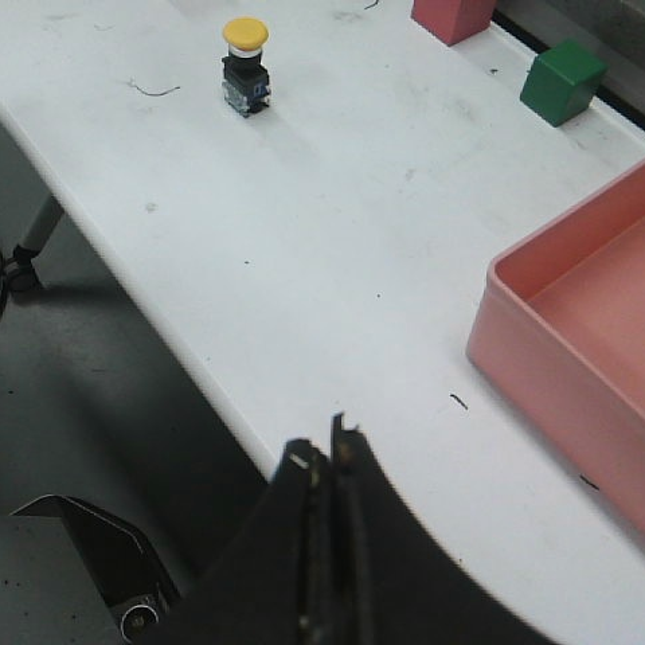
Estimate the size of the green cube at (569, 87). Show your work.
Real size ≈ 6.3 cm
Edge pixels: (534, 62), (589, 101)
Size in the image = √((589 - 534)² + (101 - 62)²) = 67 px
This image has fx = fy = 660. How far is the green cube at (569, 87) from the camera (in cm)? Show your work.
Distance from the camera = focal length · real size / size in the image = 660 · 6.3 / 67 = 62.1 cm
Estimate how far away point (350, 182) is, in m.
0.569
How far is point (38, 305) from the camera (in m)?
1.310
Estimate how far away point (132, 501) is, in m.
1.120
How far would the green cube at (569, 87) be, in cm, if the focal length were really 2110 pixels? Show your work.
Distance from the camera = focal length · real size / size in the image = 2110 · 6.3 / 67 = 198.4 cm
